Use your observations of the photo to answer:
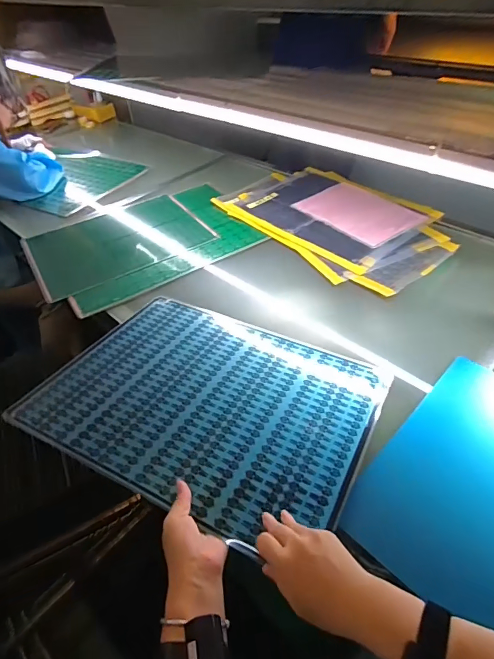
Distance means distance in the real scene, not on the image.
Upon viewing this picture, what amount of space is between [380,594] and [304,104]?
0.982 meters

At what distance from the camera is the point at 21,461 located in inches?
39.52

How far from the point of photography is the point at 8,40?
5.393 ft

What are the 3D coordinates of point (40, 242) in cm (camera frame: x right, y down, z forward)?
(-83.6, -35.1, 161.8)

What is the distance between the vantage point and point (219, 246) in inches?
40.20

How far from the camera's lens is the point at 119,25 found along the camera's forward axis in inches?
59.50

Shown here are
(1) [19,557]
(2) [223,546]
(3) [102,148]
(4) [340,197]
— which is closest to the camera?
(2) [223,546]

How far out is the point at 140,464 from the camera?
553 mm

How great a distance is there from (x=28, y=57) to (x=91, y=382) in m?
1.581

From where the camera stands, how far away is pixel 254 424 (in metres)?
0.617

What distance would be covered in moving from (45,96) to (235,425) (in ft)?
6.455

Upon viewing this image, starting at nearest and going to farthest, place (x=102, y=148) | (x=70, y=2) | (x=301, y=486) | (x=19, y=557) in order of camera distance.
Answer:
(x=301, y=486) → (x=19, y=557) → (x=70, y=2) → (x=102, y=148)

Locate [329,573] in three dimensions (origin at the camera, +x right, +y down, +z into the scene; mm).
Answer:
(79, 233, 382)

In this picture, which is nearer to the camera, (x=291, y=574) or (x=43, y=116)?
(x=291, y=574)

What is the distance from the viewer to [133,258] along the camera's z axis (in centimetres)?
169.6

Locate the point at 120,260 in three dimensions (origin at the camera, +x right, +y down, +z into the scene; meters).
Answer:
(-0.538, -0.295, 1.702)

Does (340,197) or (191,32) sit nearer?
(340,197)

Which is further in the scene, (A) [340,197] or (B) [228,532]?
(A) [340,197]

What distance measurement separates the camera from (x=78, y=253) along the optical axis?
1.684 meters

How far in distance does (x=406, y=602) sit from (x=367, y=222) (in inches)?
35.21

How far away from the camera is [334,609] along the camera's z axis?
37.1 cm

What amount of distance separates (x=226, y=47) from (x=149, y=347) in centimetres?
150.2

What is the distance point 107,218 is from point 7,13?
2.861 ft
